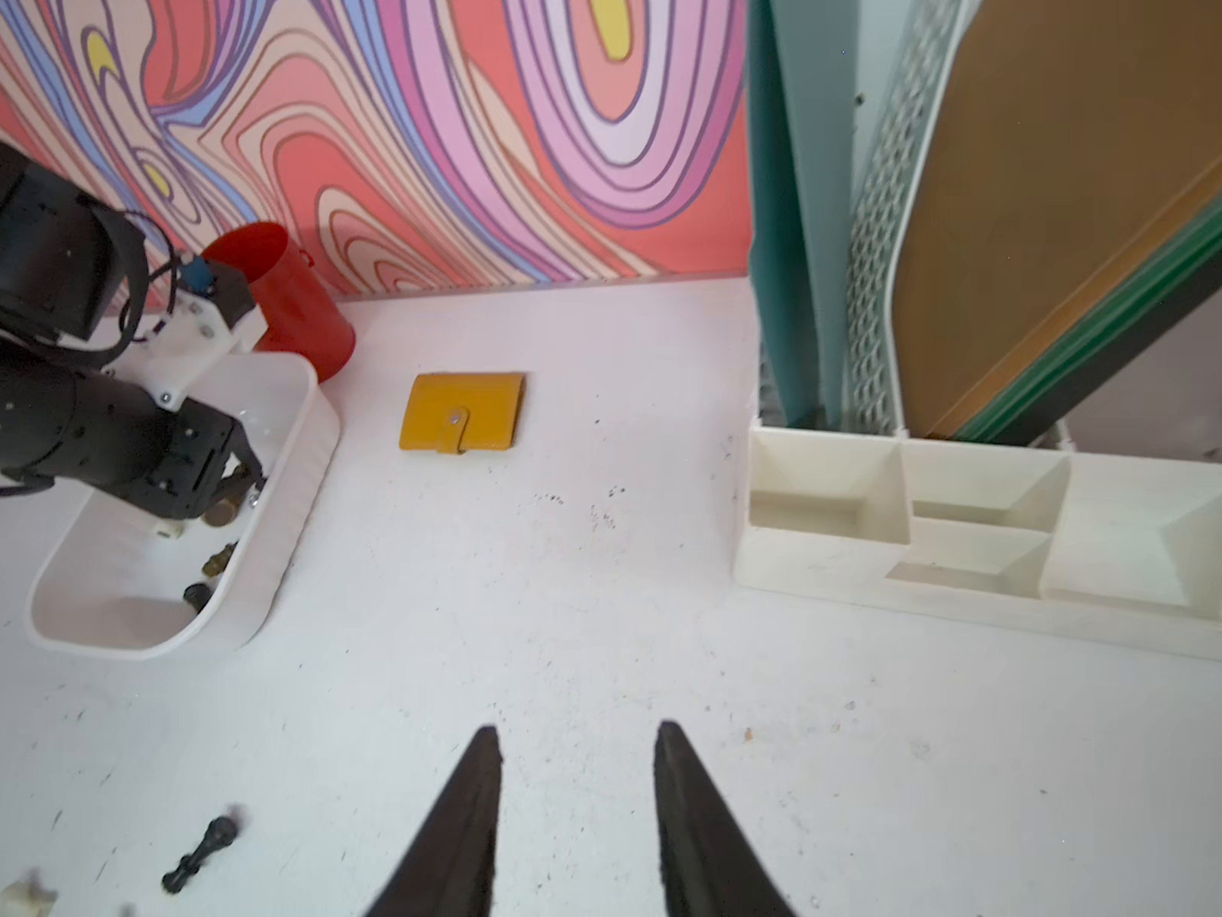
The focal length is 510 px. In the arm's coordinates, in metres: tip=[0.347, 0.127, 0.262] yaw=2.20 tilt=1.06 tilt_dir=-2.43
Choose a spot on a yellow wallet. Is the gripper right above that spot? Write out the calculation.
Yellow wallet: pixel (460, 415)
Spot straight below the gripper: (643, 802)
Gap right in the image ~ -0.145 m
Gap up in the image ~ 0.268 m
Image right, in the arm's axes = (cos(yaw), sin(yaw)) = (cos(2.20), sin(2.20)) = (-0.589, 0.808)
Image up, in the arm's axes = (-sin(yaw), cos(yaw)) = (-0.808, -0.589)
Move = gap right * image right + gap up * image up = -0.145 * (-0.589, 0.808) + 0.268 * (-0.808, -0.589) = (-0.131, -0.275) m
Goal = tip + move = (0.347, 0.127) + (-0.131, -0.275) = (0.216, -0.148) m
Length of the move = sqrt((-0.131)**2 + (-0.275)**2) = 0.305 m
Lined up (within 0.02 m)? 0.305 >= 0.02, so no
